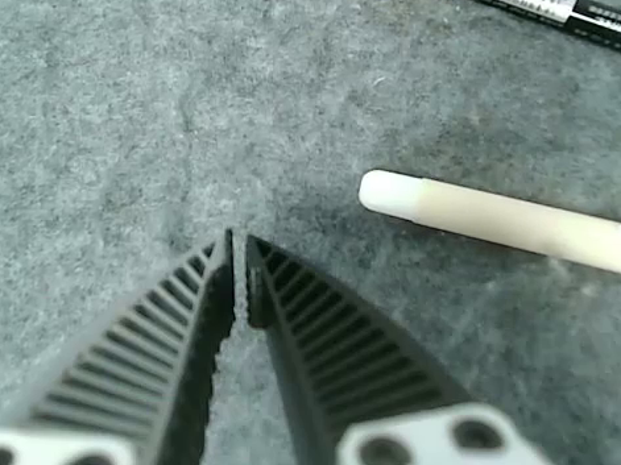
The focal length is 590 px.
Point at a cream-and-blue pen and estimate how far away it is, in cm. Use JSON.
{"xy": [607, 244], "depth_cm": 14.4}
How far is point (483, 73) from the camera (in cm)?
17.4
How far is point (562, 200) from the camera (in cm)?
16.0
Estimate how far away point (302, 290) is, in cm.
11.4
